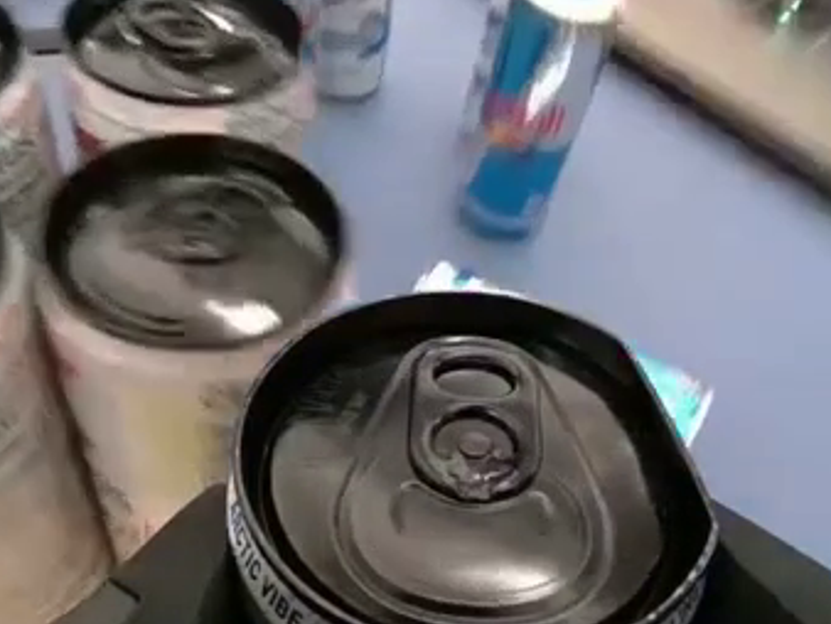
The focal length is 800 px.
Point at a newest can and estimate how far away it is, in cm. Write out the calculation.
Location: (197, 244)
Edges: (60, 372), (346, 281)
Size in pixels = sqrt((346 - 60)**2 + (372 - 281)**2) = 300 px
True size ~ 5.1 cm
Distance from the camera = focal length * true size / size in pixels = 800 * 5.1 / 300 = 13.6 cm
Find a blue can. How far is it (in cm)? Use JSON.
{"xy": [564, 8], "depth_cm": 35.4}
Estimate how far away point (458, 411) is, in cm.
9.7
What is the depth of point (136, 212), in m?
0.143
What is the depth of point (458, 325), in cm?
11.0
